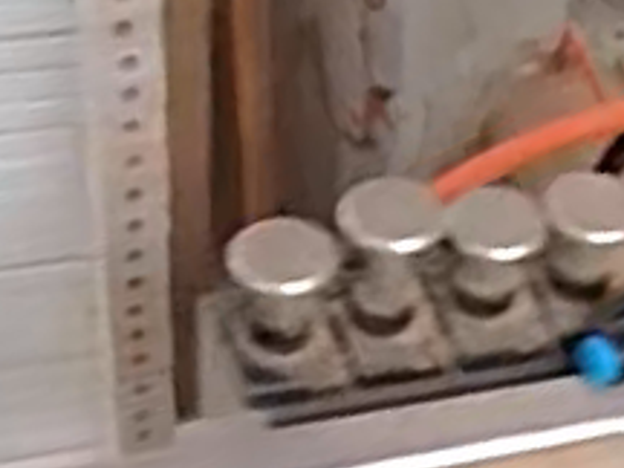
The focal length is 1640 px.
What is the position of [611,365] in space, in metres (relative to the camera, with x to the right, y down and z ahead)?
(0.057, 0.025, 0.310)

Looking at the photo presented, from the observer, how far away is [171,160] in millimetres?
631

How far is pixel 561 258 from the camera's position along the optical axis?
33.0cm

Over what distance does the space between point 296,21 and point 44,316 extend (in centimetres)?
35.8

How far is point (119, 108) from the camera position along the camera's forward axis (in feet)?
1.965

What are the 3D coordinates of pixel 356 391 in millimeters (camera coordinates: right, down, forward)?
(9, 29, 312)

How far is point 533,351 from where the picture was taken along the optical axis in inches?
12.59

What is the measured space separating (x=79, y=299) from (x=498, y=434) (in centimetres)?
46.7

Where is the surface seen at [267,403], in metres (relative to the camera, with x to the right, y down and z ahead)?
(-0.008, 0.031, 0.310)

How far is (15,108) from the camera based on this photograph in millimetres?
687

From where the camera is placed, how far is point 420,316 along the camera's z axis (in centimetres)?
31.7

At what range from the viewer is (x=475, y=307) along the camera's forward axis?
1.052 ft

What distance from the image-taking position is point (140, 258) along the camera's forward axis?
644 mm

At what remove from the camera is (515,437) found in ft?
1.012
